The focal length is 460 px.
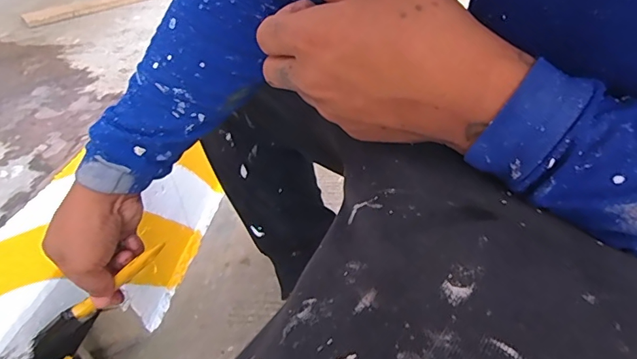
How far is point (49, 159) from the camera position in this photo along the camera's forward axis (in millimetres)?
735

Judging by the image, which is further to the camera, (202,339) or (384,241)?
(202,339)

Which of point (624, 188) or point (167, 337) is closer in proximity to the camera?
point (624, 188)

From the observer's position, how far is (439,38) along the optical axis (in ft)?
0.67

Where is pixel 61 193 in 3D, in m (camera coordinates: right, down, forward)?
(-0.365, 0.020, 0.652)

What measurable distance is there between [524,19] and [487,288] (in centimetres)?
15.0

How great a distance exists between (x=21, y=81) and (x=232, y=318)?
2.650 ft

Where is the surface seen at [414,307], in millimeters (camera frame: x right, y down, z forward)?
(27, 36, 128)

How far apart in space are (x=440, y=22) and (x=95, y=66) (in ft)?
3.52

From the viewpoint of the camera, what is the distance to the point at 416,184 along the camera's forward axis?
0.22 m

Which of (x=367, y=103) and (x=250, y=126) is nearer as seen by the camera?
(x=367, y=103)

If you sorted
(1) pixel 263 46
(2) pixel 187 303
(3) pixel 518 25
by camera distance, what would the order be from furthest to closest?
1. (2) pixel 187 303
2. (1) pixel 263 46
3. (3) pixel 518 25

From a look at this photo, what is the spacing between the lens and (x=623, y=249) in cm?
19.0

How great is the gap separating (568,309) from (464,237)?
46 mm

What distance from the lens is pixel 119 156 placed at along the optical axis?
389 mm

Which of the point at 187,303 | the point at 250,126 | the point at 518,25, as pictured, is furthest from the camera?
the point at 187,303

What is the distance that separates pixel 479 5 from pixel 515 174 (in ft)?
0.31

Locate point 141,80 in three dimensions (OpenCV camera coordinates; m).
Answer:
(-0.147, -0.083, 0.380)

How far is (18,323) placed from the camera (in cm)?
46.5

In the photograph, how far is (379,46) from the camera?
211 millimetres

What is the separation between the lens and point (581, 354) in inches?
4.34

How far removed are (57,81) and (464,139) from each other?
106.1 centimetres

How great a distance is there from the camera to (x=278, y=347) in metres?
0.12
